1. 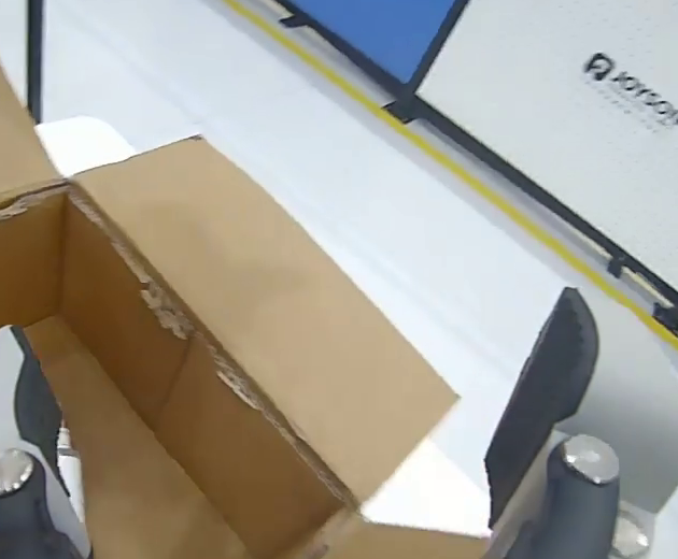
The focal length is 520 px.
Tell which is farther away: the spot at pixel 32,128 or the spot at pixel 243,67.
spot at pixel 243,67
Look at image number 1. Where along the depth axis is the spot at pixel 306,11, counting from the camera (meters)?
2.43
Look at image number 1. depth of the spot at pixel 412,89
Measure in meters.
2.36
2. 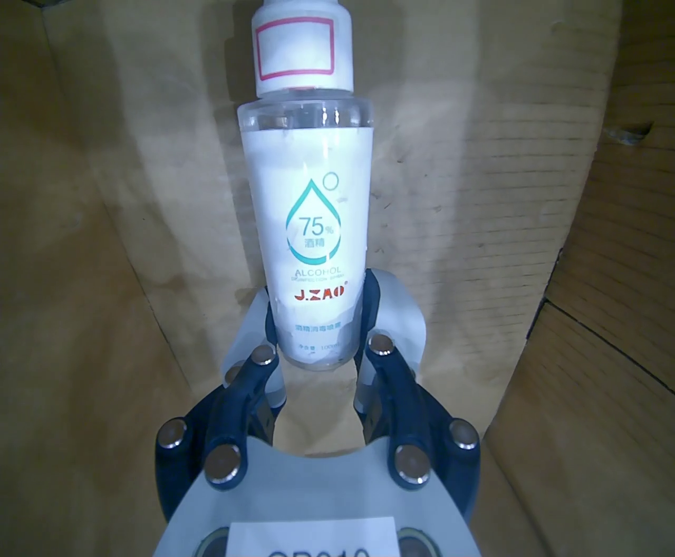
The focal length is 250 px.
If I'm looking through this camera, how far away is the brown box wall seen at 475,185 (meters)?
0.12
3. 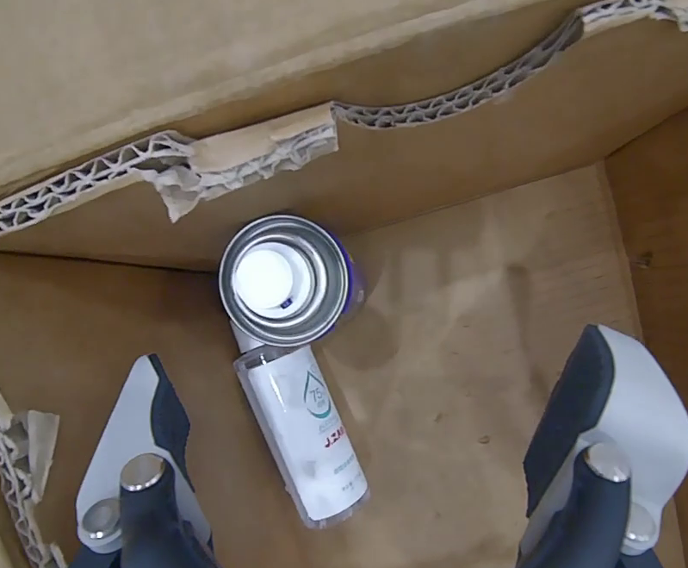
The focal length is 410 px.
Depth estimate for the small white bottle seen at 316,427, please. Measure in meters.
0.19
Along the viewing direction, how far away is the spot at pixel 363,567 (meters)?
0.23
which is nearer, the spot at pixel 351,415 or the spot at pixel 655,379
spot at pixel 655,379
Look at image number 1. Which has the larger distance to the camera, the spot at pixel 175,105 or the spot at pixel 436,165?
spot at pixel 436,165
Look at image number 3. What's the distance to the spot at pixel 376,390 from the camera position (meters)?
0.23
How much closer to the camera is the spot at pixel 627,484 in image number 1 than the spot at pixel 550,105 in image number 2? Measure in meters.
0.02
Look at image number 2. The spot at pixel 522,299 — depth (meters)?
0.16
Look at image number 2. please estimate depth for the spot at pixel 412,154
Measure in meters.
0.11
